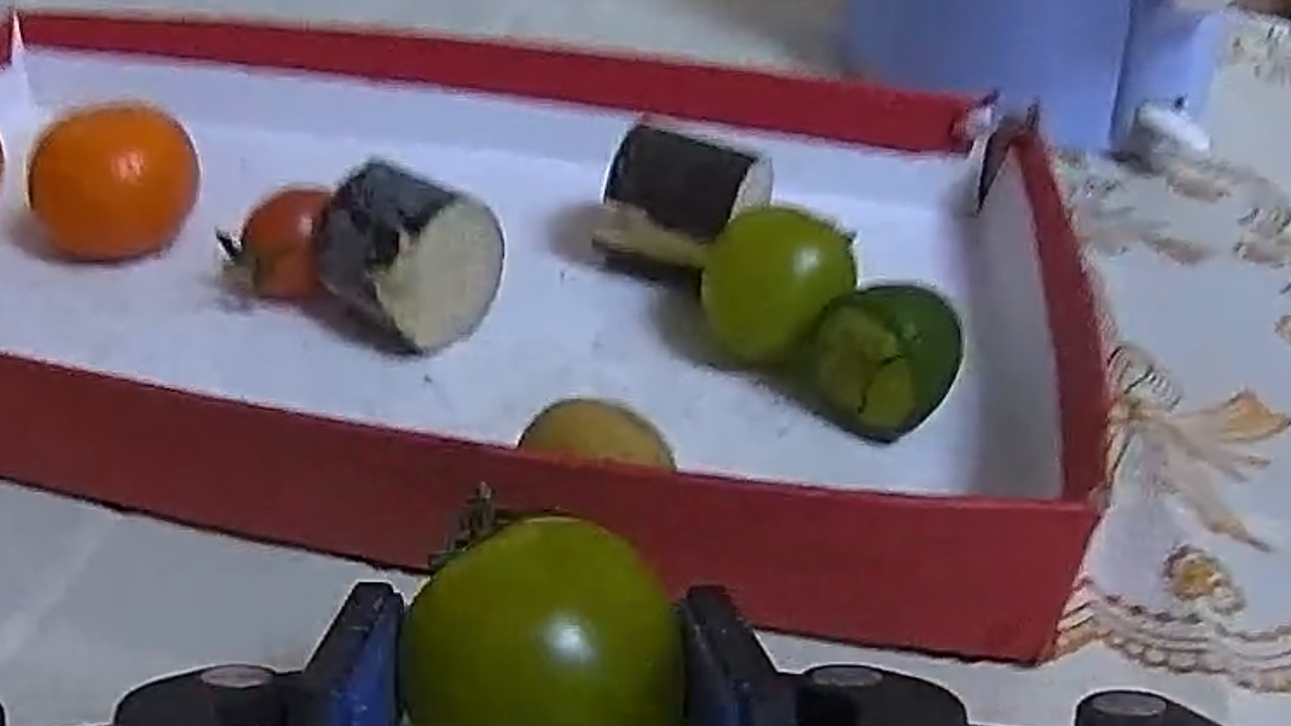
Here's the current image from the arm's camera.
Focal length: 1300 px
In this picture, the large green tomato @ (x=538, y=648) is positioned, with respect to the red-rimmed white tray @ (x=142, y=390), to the right.
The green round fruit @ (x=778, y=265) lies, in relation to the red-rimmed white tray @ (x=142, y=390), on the right side of it in the image.
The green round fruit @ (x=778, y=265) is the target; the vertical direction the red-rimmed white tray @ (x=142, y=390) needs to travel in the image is up.
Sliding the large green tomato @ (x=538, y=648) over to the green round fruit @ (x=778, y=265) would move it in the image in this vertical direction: up.
